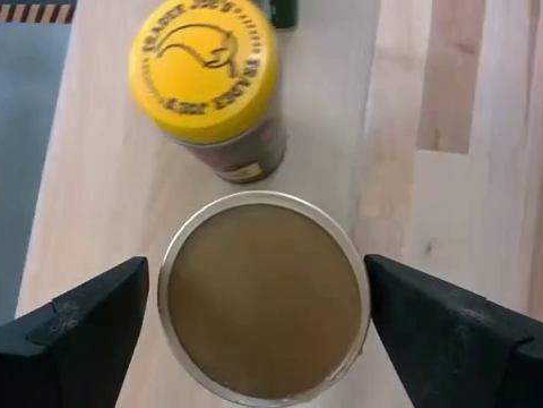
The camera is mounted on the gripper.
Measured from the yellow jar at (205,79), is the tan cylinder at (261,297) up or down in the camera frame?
Down.

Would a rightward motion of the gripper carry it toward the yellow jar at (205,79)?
Nope.

